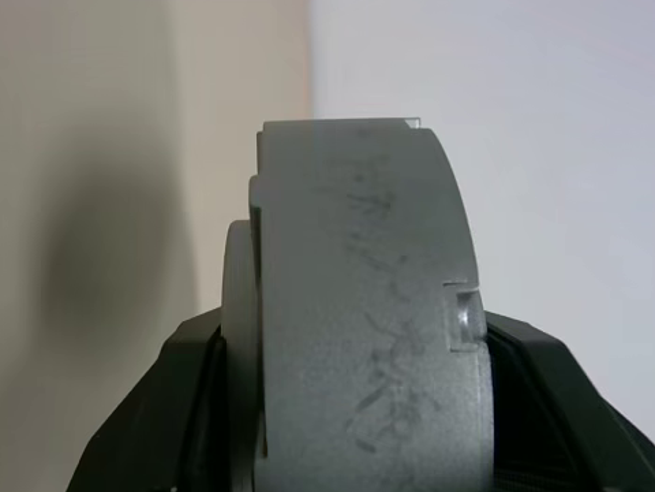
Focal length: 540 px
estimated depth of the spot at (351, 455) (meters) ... 0.066
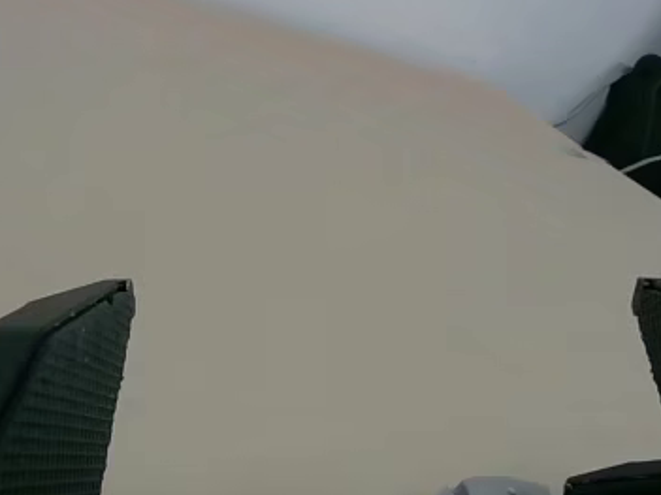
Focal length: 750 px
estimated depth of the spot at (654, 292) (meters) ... 0.101
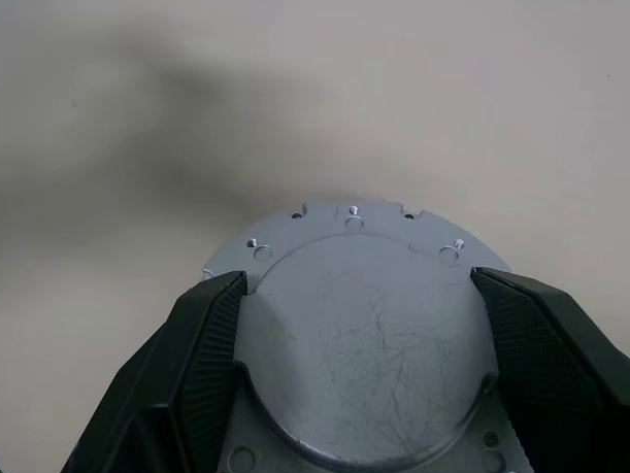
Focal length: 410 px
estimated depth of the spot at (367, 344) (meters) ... 0.087
